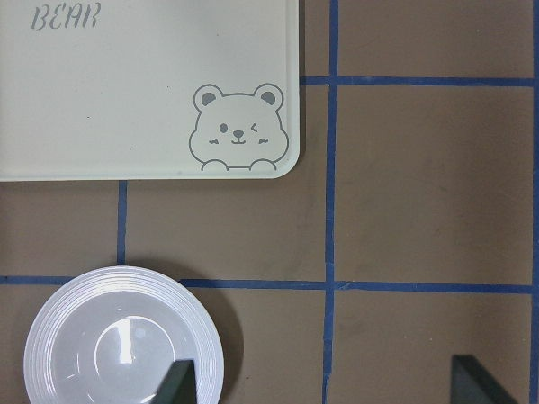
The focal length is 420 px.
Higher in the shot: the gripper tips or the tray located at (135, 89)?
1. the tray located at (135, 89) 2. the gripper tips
1.
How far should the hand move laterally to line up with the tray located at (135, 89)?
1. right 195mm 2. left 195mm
2.
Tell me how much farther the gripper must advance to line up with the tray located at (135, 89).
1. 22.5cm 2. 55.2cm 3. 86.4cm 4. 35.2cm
4.
